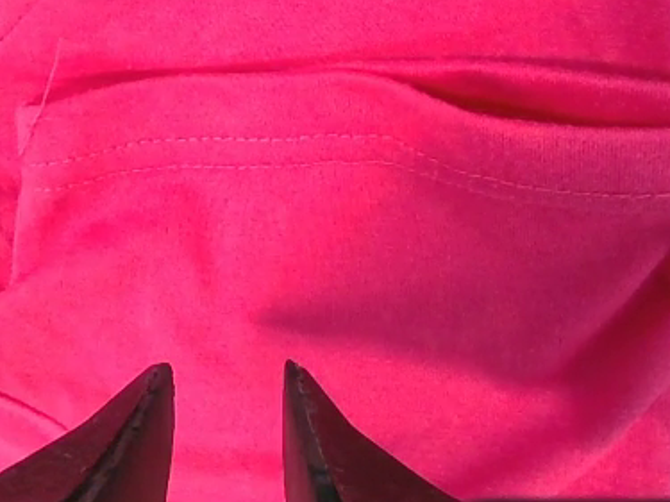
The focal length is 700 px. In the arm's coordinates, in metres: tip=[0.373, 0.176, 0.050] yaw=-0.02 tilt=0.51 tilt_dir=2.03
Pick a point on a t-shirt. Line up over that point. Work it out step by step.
T-shirt: at (440, 138)
Where the gripper would land: (254, 331)
Offset right in the image ≈ 0.039 m
Offset up in the image ≈ 0.051 m
Image right, in the arm's axes = (cos(yaw), sin(yaw)) = (cos(-0.02), sin(-0.02)) = (1.000, -0.020)
Image up, in the arm's axes = (-sin(yaw), cos(yaw)) = (0.020, 1.000)
Move = offset right × image right + offset up × image up = 0.039 × (1.000, -0.020) + 0.051 × (0.020, 1.000) = (0.040, 0.050) m
New position = tip + move = (0.373, 0.176) + (0.040, 0.050) = (0.413, 0.226) m
Distance to move = √(0.040² + 0.050²) = 0.064 m
Lined up before the move (within 0.02 m)? 0.064 ≥ 0.02, so no
